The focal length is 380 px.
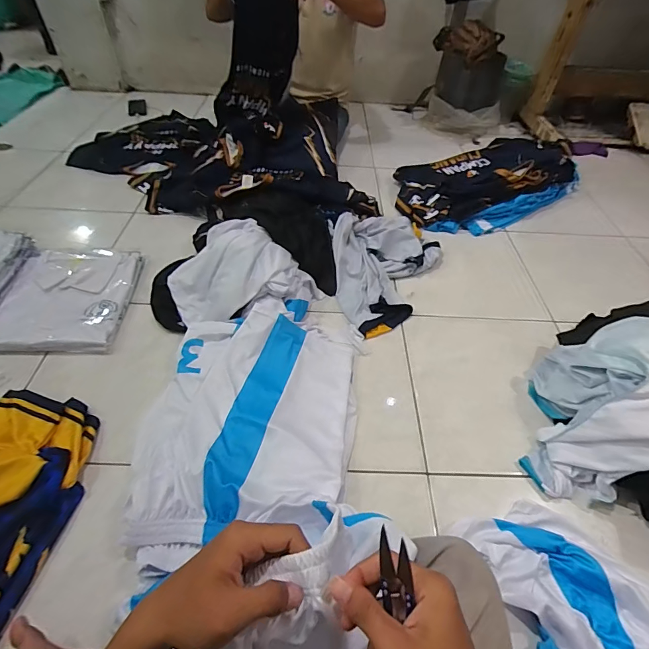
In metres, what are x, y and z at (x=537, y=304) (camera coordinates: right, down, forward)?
(0.561, -0.052, 1.006)

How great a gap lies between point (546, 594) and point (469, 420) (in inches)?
11.56

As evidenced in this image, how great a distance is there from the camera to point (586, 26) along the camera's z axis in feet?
5.43

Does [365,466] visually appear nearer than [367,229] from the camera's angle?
Yes

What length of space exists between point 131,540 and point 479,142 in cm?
180.6

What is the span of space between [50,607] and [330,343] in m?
0.61

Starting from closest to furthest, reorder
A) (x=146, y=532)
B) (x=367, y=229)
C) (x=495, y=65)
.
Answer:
(x=146, y=532) < (x=367, y=229) < (x=495, y=65)

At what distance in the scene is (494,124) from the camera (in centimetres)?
162.5

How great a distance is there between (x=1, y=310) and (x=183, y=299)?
0.34 metres

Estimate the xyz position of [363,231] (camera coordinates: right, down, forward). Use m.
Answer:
(0.110, -0.260, 1.065)

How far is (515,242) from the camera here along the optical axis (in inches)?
46.07

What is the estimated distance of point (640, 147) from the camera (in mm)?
1628

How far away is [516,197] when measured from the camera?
1.21 m

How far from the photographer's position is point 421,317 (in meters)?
0.96

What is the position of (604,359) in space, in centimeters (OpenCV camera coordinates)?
(51.6, 6.4, 70.2)

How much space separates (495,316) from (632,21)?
5.305ft

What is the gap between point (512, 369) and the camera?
0.85 m

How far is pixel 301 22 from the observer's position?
4.059 feet

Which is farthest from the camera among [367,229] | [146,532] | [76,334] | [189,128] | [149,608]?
[189,128]

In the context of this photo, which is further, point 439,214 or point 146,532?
point 439,214

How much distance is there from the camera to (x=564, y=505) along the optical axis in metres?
0.67

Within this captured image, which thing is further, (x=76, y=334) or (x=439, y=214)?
(x=439, y=214)

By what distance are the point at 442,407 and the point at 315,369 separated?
0.28 m
